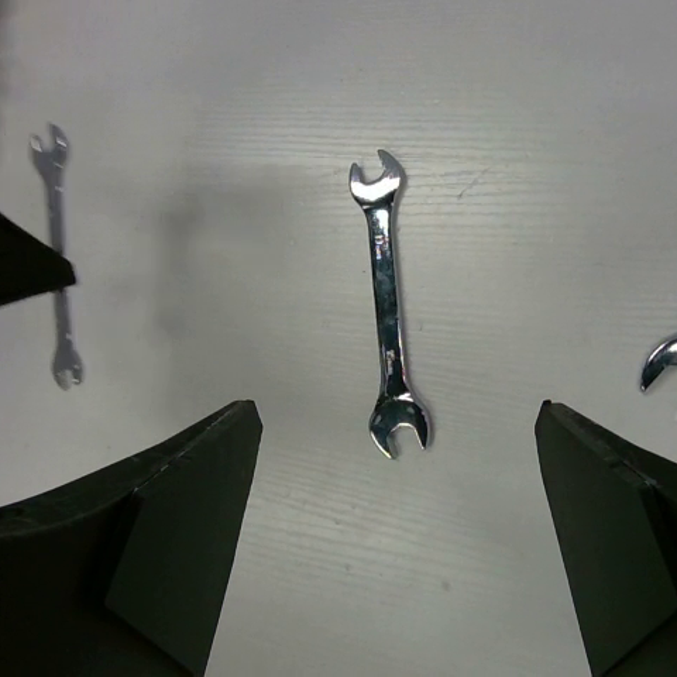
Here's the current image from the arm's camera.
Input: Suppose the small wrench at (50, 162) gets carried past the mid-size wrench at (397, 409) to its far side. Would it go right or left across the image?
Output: Right.
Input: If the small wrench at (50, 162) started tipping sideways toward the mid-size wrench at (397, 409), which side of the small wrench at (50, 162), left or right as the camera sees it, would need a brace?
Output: Right.
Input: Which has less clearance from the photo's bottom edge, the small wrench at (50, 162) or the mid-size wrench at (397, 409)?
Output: The mid-size wrench.
